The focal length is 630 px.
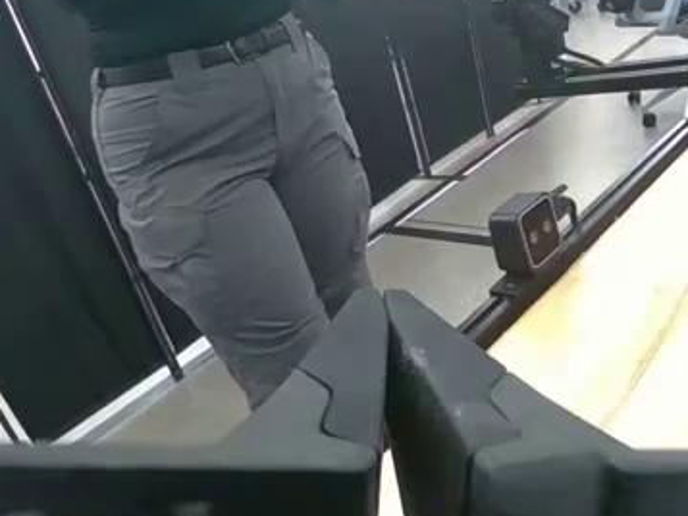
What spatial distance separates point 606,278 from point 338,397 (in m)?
0.433

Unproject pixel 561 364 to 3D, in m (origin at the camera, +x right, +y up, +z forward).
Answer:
(0.132, -0.065, 0.388)

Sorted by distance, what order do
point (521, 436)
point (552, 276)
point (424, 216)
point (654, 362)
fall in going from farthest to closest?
point (424, 216)
point (552, 276)
point (654, 362)
point (521, 436)

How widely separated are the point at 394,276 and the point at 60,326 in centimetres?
134.6

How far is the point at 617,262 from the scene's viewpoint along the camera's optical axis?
1.549 ft

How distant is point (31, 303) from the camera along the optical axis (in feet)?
6.716

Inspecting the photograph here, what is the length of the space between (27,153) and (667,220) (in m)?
1.973

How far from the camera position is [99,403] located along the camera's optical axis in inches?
88.56

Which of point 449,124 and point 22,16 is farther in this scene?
point 449,124

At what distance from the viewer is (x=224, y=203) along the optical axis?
28.28 inches

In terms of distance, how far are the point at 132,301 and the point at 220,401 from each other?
499mm

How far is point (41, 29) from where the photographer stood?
76.64 inches

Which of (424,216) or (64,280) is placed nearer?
(64,280)

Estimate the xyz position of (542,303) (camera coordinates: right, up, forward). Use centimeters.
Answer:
(14.2, -3.2, 45.7)

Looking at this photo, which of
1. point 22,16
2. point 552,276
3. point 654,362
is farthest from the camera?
point 22,16

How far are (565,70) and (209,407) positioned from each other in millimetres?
1843

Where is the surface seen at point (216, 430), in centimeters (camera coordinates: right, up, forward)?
(-44.7, -60.2, 220.1)

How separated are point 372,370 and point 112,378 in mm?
2403

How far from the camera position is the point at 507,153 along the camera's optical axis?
355.6 cm

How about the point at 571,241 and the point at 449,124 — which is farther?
the point at 449,124

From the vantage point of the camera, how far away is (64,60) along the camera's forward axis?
200.7 cm

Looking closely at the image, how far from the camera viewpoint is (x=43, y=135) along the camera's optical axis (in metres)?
2.000

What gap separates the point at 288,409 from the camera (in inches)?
2.61
